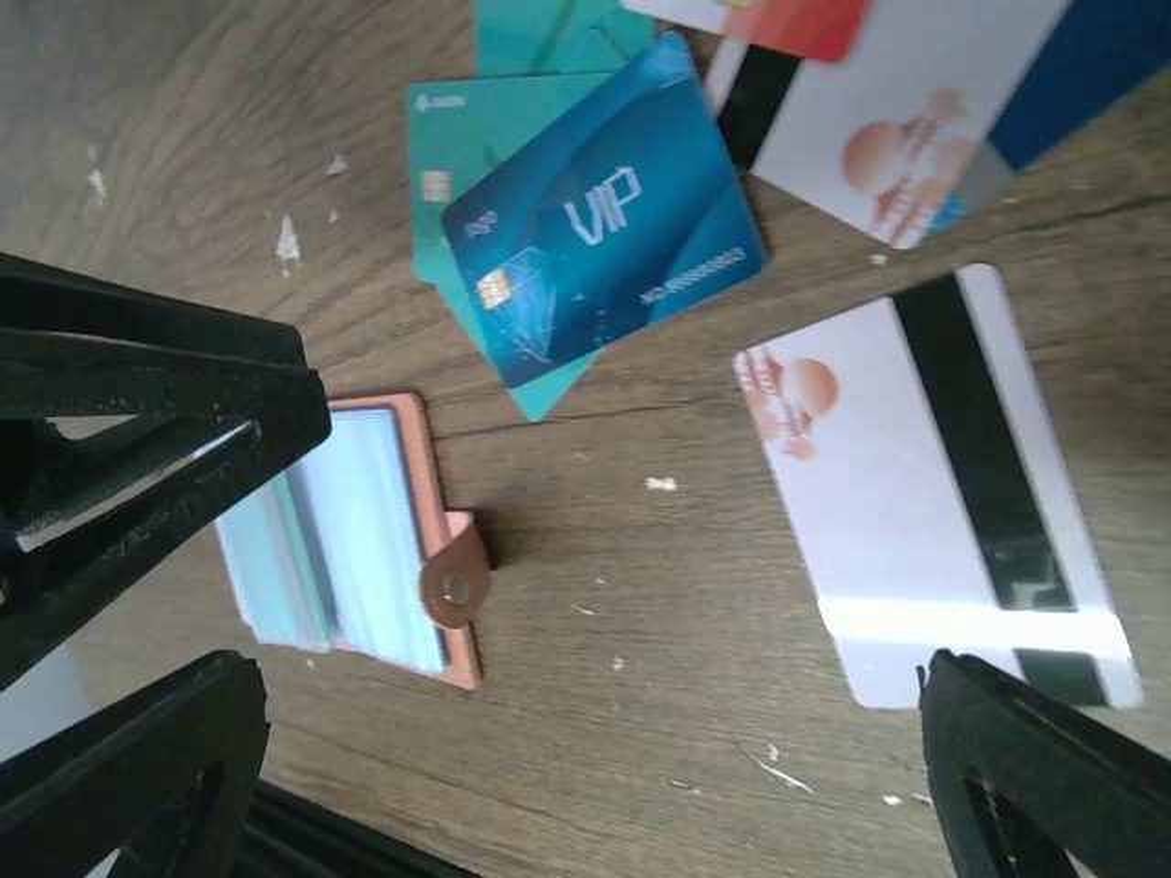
Using screen coordinates where y increases downward, is the dy needed to move a cursor from the blue VIP card at (612, 224) to the teal card at (526, 37) positive or negative?
Answer:
Negative
Viewed upside down, would the teal card at (526, 37) look higher in the photo than the blue VIP card at (612, 224)?
Answer:
No
